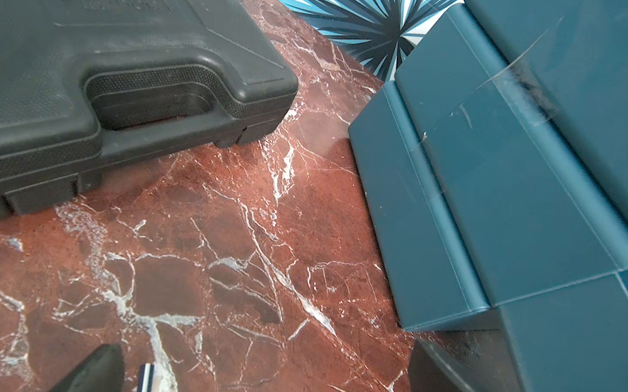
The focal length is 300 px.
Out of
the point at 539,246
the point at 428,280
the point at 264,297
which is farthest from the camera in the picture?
the point at 428,280

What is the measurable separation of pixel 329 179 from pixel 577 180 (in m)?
0.176

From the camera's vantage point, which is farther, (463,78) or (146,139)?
(463,78)

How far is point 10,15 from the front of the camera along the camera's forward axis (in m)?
0.139

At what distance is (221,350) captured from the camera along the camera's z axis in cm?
18.3

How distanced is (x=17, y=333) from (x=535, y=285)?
0.896ft

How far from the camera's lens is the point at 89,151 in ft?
0.480

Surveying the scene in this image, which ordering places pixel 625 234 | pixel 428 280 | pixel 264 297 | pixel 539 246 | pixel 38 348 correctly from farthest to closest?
pixel 428 280, pixel 264 297, pixel 539 246, pixel 625 234, pixel 38 348

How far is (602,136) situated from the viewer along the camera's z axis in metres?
0.172

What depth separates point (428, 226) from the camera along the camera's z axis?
245 millimetres

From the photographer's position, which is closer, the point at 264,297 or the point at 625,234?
the point at 625,234

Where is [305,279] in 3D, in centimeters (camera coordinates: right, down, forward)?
(-0.8, 6.0, 24.0)

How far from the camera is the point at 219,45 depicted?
21.8 cm

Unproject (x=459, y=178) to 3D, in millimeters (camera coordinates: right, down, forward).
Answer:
(98, -12, 229)

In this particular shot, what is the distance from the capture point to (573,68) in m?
0.182

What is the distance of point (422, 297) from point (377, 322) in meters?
0.040

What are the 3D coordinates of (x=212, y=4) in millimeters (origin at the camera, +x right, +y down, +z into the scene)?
(-86, -151, 240)

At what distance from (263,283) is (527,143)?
18.3cm

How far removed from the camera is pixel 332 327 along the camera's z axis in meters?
0.232

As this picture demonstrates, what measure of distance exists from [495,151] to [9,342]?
289mm

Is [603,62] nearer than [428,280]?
Yes

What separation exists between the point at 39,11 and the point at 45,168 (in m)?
0.091

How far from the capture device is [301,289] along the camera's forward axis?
0.233 m
